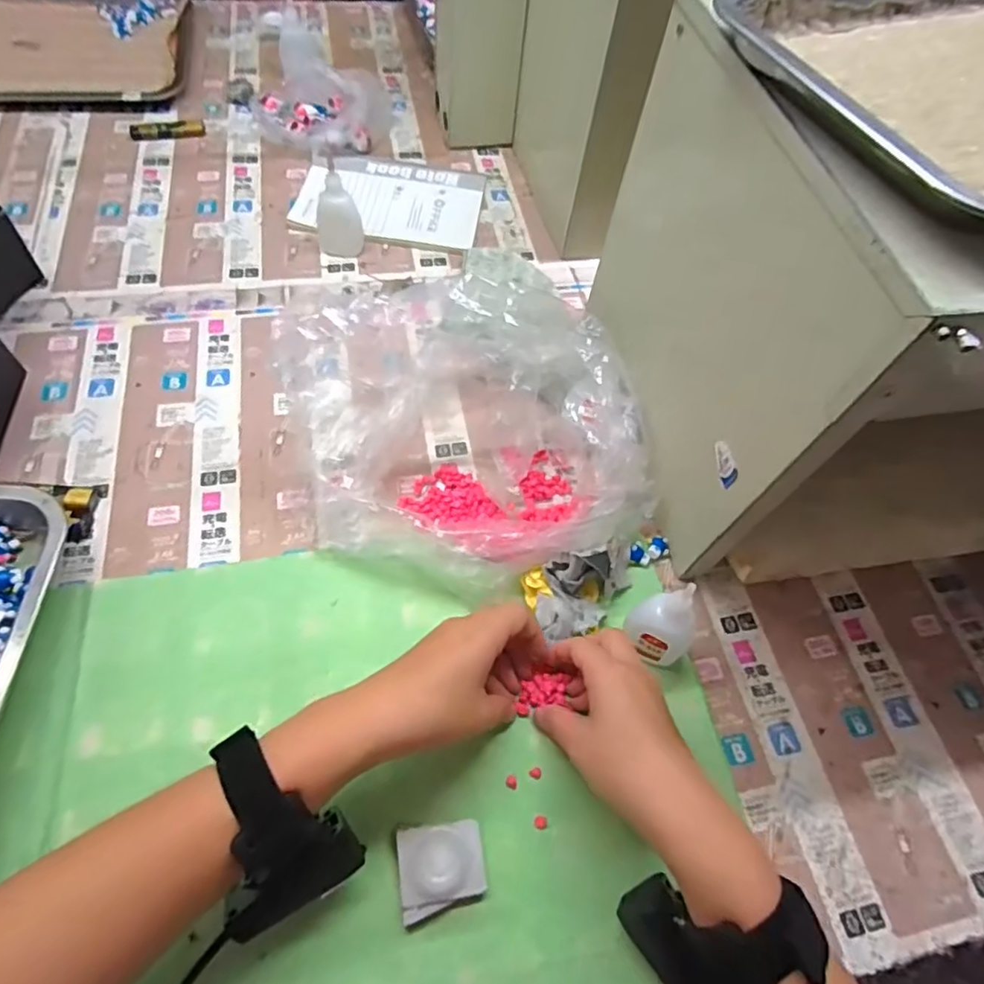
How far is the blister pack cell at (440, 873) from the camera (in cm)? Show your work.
Edges: (402, 827), (416, 925)
Actual size ~ 5.9 cm
Size in pixels = sqrt((416 - 402)**2 + (925 - 827)**2) = 99 px
Focal length ~ 590 px
Distance = focal length * actual size / size in pixels = 590 * 5.9 / 99 = 35.2 cm
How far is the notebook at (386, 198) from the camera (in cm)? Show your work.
Edges: (301, 188), (479, 216)
Actual size ~ 20.1 cm
Size in pixels = sqrt((479 - 301)**2 + (216 - 188)**2) = 180 px
Distance = focal length * actual size / size in pixels = 590 * 20.1 / 180 = 65.9 cm
